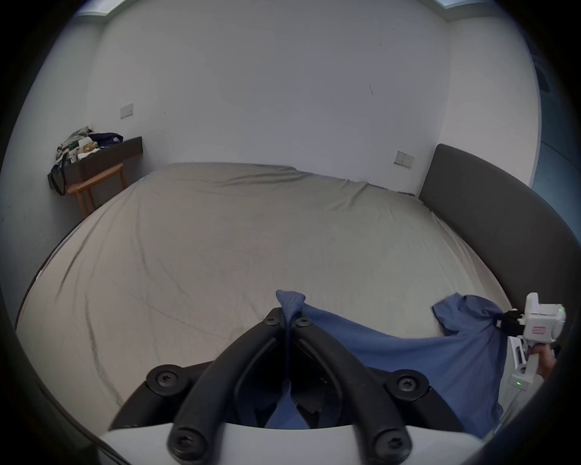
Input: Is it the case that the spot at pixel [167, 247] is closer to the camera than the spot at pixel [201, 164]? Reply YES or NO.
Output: YES
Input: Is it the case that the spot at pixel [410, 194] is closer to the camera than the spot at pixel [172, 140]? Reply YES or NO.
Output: NO
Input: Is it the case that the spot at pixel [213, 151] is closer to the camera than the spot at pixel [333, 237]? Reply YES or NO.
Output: NO
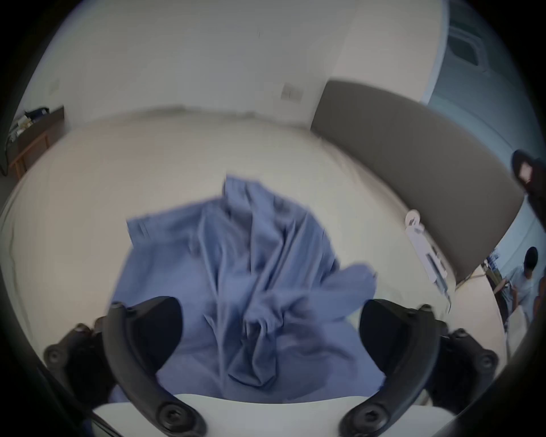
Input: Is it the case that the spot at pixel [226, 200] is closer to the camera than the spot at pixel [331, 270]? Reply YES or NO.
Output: NO
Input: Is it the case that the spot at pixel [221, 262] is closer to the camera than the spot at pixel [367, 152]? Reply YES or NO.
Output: YES
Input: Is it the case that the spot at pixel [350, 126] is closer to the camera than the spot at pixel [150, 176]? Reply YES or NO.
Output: NO
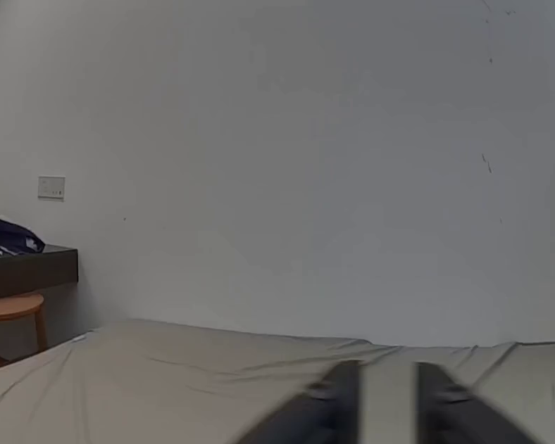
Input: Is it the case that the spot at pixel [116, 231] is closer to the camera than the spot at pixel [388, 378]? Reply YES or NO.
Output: NO
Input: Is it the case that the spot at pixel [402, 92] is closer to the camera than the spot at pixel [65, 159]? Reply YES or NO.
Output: YES
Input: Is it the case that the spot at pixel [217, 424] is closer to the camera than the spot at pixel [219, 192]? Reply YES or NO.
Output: YES
